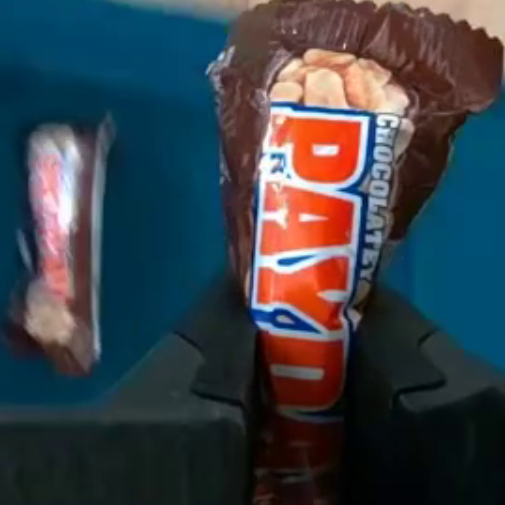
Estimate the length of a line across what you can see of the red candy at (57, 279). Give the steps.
Physical size ≈ 9.2 cm
Endpoints: (53, 364), (67, 122)
Size in the image = √((67 - 53)² + (364 - 122)²) = 242 px
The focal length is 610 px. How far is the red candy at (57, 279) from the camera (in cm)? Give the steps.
Depth = focal length × physical size / size in the image = 610 × 9.2 / 242 = 23.2 cm
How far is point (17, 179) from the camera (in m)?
0.254
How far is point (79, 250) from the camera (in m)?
0.224
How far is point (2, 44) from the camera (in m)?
0.250
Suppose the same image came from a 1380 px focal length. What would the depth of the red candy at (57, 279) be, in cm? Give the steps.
Depth = focal length × physical size / size in the image = 1380 × 9.2 / 242 = 52.5 cm
